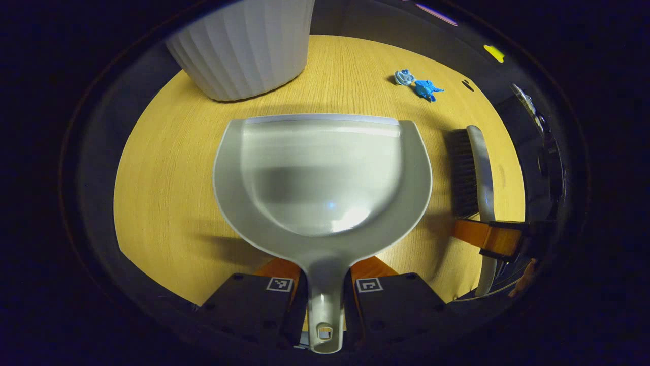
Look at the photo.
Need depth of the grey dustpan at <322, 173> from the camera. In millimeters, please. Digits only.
152
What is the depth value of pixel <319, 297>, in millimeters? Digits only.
91
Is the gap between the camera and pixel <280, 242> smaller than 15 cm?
yep
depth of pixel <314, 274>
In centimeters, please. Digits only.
10
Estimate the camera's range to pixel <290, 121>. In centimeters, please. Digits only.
15
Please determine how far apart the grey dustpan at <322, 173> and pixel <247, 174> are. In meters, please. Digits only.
0.07
